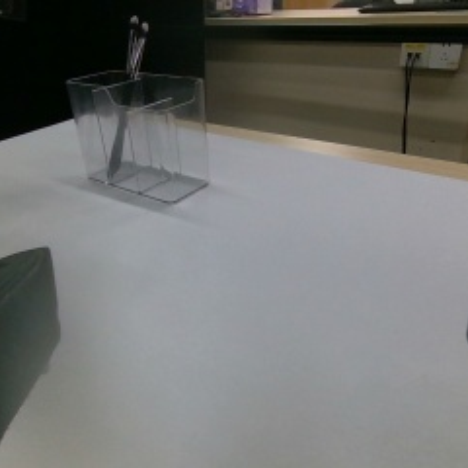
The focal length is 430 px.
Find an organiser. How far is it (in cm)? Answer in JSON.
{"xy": [139, 114], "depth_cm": 35.4}
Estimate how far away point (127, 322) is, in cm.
25.1
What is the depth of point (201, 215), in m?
0.363
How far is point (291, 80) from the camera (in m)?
1.589
